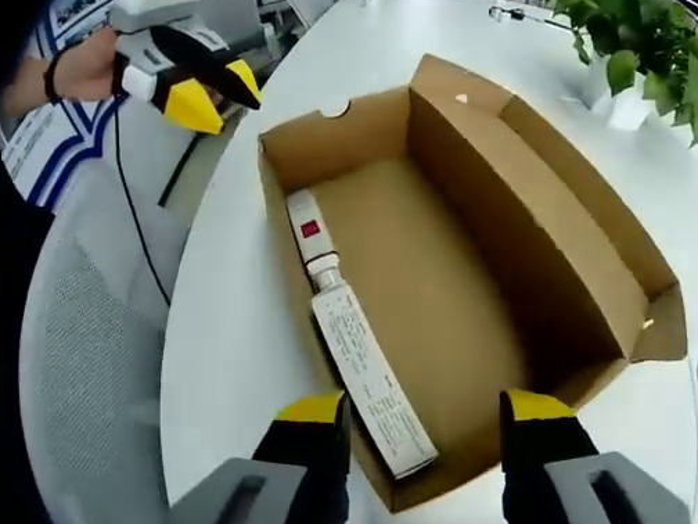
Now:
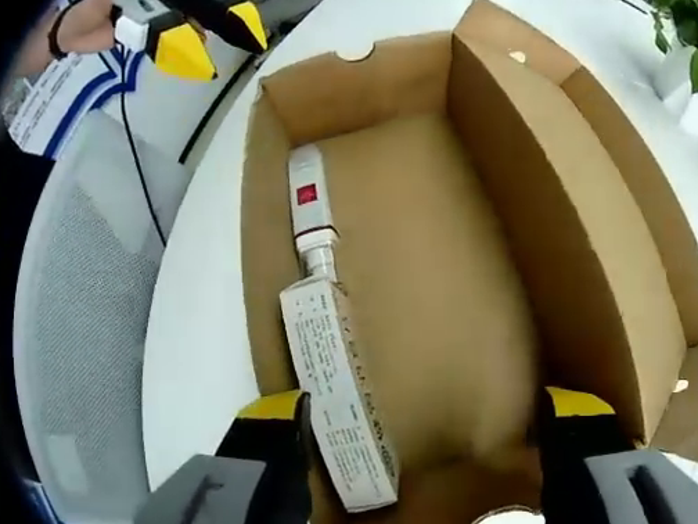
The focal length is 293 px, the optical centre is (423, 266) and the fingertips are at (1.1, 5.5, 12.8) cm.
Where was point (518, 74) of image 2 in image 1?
[465, 113]
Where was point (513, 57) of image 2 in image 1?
[458, 99]
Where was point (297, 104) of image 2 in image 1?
[291, 156]
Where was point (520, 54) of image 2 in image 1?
[463, 96]
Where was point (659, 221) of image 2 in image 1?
[602, 210]
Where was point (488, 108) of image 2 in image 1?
[445, 145]
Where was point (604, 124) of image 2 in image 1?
[540, 140]
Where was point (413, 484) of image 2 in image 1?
[448, 440]
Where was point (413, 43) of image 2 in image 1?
[380, 98]
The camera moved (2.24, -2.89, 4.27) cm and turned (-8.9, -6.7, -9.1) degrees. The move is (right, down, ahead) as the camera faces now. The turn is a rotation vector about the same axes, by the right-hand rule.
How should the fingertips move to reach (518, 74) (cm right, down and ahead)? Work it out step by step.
Match in image 1: (465, 113)
Lens distortion: too large to triangulate
Estimated depth: about 18.4 cm
Right of the camera: about 7.4 cm
Down from the camera: about -15.0 cm
Offset = (right, down, depth) - fingertips = (7.4, -15.0, 18.4) - (1.1, 5.5, 12.8) = (6.3, -20.5, 5.6) cm
Between the fingers? no
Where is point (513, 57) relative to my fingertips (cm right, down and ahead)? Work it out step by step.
Match in image 1: (458, 99)
Lens distortion: too large to triangulate
Estimated depth: about 20.3 cm
Right of the camera: about 8.0 cm
Down from the camera: about -18.6 cm
Offset = (right, down, depth) - fingertips = (8.0, -18.6, 20.3) - (1.1, 5.5, 12.8) = (6.9, -24.1, 7.5) cm
Between the fingers? no
